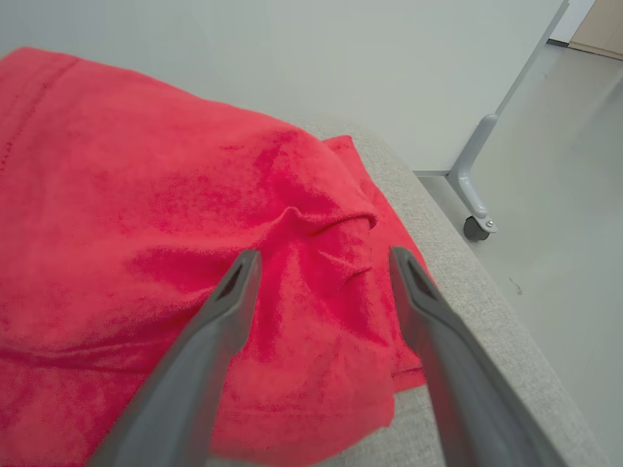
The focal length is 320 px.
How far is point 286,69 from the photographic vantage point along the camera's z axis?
549 millimetres

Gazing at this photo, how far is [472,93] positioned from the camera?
687mm

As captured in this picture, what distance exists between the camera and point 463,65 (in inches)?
24.85

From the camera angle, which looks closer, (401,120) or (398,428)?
(398,428)

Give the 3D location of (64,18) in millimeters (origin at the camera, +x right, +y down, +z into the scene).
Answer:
(-333, -291, 415)

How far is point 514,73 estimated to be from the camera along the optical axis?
0.678 metres

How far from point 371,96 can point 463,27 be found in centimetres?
19.9

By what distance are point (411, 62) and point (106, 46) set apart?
514 millimetres

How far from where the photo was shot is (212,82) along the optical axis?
533 millimetres

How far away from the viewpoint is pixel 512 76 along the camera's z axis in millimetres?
680

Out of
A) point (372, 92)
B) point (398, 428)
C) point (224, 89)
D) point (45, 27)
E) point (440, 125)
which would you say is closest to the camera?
point (398, 428)

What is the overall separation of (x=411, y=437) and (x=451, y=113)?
74.2 cm

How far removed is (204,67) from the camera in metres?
0.513

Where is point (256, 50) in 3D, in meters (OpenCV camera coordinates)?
(-0.088, -0.297, 0.514)

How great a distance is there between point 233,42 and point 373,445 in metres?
0.553

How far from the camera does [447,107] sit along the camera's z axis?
70.4 centimetres

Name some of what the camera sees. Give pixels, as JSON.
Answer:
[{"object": "red garment", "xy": [91, 194]}]

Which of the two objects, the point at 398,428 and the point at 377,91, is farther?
the point at 377,91
